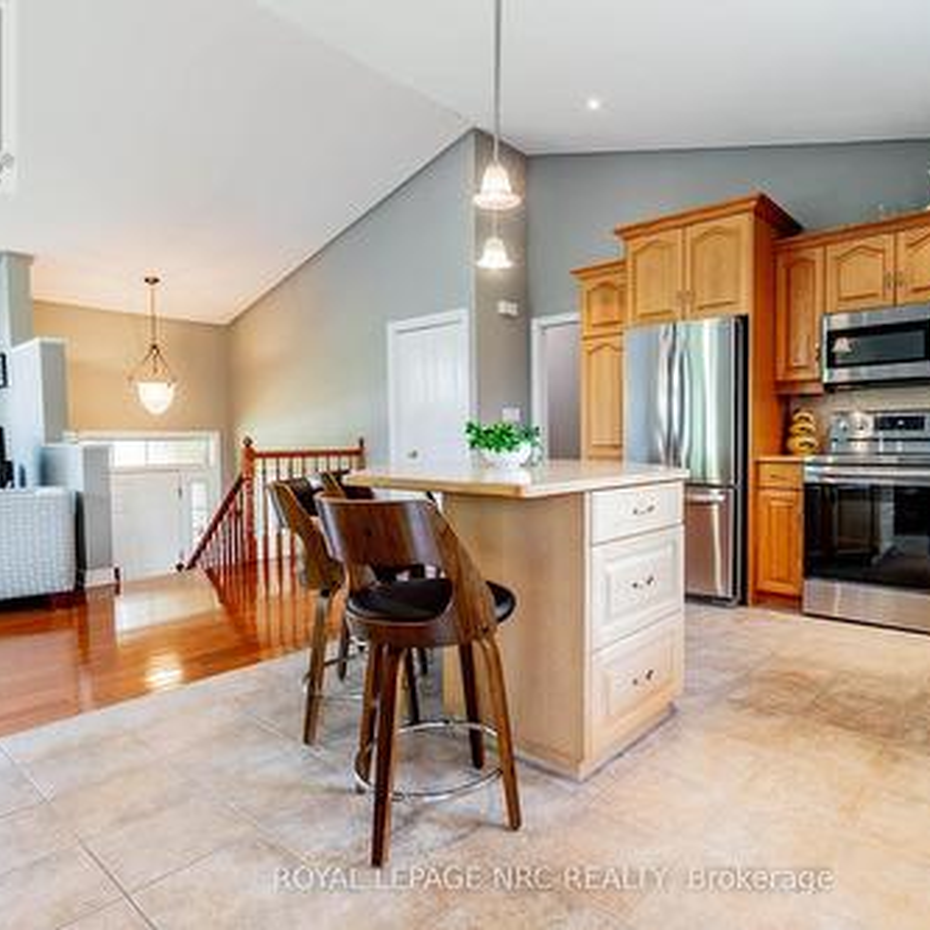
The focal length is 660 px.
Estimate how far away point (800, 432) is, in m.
4.076
